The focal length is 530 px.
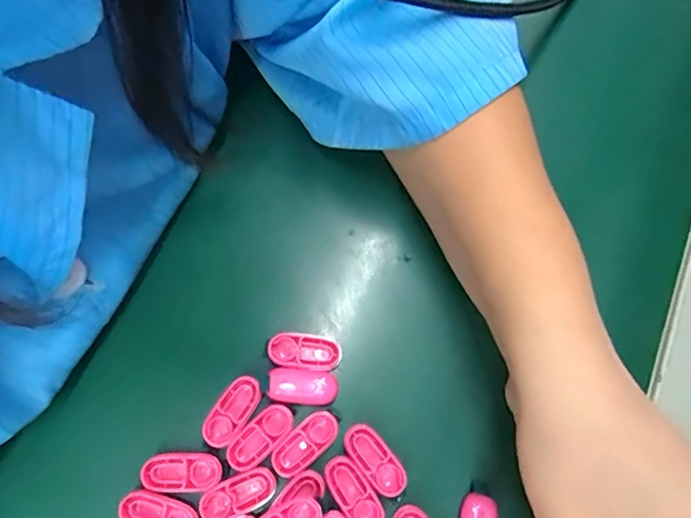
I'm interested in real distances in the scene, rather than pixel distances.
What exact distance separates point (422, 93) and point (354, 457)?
0.158 metres

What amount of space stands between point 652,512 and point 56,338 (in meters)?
0.234

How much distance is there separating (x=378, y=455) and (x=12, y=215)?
175 mm

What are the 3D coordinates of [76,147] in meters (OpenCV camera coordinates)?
(-0.095, -0.039, 0.182)

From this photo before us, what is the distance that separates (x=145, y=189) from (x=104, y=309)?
0.059 m

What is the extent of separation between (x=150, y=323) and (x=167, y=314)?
0.012 meters

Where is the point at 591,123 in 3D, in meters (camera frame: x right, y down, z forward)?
(0.188, -0.104, 0.414)

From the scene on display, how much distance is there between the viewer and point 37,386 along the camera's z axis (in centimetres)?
22.1

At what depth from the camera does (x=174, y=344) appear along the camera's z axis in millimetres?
329

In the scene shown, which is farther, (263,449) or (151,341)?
(151,341)

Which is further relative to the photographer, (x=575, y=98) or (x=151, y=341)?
(x=575, y=98)

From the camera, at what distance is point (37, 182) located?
17.6 centimetres

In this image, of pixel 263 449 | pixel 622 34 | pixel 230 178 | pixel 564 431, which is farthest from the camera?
pixel 622 34

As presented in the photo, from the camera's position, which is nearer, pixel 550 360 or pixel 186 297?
pixel 550 360

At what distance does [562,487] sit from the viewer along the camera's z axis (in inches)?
6.91

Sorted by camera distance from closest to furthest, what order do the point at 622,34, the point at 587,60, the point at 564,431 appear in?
the point at 564,431
the point at 622,34
the point at 587,60

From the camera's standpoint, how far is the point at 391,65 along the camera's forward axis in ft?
0.687

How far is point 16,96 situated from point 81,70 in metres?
0.033

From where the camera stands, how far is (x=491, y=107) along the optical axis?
0.216 meters

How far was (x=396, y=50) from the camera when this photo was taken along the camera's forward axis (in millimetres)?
209

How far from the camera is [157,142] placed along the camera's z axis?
23.1 centimetres

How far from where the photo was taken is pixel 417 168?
0.235 meters

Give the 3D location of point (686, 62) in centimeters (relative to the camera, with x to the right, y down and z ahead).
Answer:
(20.4, -11.8, 32.7)
